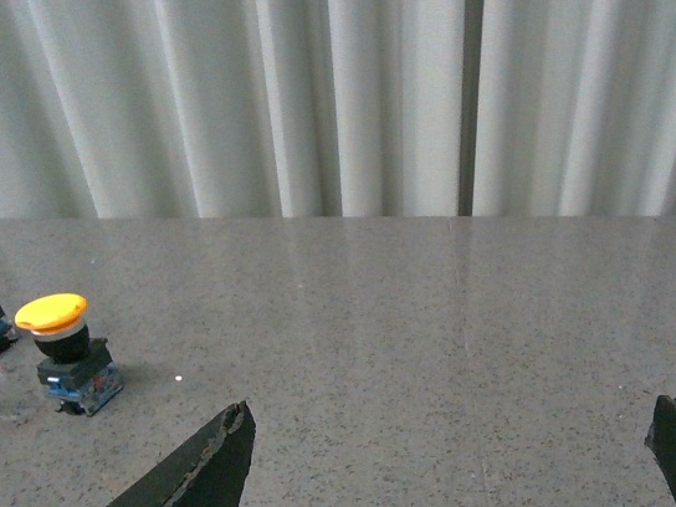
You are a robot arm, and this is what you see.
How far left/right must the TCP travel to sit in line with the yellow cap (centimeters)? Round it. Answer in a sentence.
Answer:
The left/right gap between the gripper fingers and the yellow cap measures 22 centimeters to the left.
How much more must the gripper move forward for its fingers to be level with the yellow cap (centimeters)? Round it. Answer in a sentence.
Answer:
Ignoring sideways offset, the yellow cap is ahead of the fingertips along the gripper's axis by 18 centimeters.
